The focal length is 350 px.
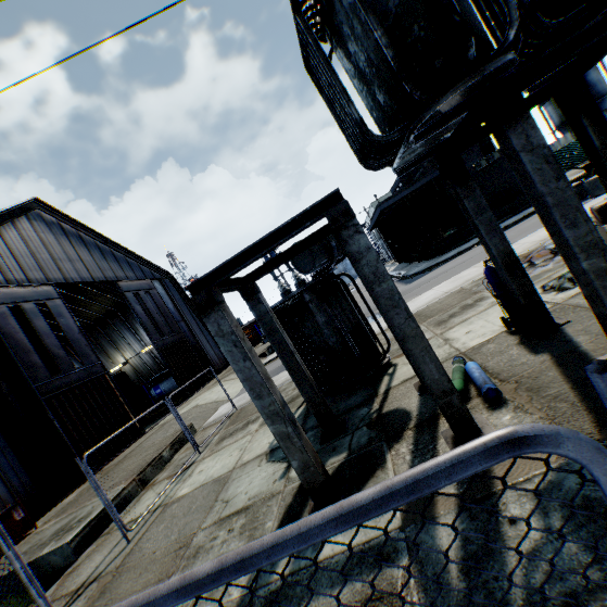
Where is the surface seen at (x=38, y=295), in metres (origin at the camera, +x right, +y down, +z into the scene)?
(-14.72, -0.39, 19.11)

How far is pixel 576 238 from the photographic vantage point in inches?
161

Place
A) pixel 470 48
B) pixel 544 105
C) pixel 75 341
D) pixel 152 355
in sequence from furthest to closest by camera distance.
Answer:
pixel 544 105 → pixel 152 355 → pixel 75 341 → pixel 470 48

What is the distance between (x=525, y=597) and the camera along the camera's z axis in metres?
2.49

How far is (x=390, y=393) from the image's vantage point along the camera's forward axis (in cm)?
735

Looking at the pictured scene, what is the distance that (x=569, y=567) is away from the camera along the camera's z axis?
8.28 ft

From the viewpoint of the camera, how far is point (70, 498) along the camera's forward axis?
13839 mm

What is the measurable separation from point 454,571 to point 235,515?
13.9ft

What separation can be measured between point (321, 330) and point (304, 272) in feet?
5.71

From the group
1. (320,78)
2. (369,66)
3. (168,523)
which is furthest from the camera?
(168,523)

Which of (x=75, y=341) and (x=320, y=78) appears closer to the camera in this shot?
(x=320, y=78)

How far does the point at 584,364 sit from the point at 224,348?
487cm

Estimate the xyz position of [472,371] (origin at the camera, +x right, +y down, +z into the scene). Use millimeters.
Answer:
(2792, 1139, 5741)

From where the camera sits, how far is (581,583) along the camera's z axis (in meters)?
2.39

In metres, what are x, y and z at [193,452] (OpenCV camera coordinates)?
(-3.85, 5.23, 11.98)

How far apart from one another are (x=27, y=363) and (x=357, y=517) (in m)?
20.7

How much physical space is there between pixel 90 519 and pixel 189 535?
4814 millimetres

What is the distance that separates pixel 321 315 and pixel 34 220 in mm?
22788

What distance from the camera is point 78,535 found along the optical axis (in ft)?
28.2

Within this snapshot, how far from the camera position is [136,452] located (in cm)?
1573

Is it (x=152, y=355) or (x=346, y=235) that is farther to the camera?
(x=152, y=355)

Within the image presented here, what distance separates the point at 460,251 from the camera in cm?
2327

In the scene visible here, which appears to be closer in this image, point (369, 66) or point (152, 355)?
point (369, 66)
